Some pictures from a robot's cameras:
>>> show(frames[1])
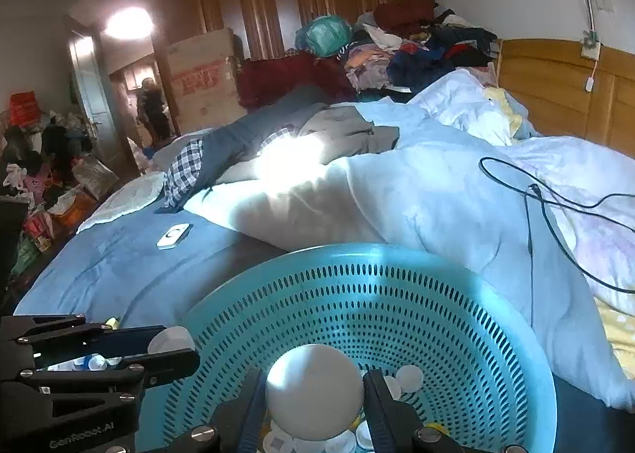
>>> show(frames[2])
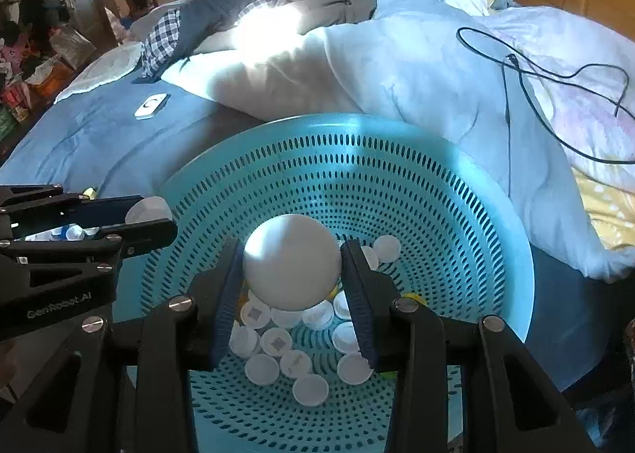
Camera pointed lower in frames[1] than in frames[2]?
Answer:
no
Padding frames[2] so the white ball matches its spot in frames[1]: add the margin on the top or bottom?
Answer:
top
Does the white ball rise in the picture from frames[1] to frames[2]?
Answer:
yes
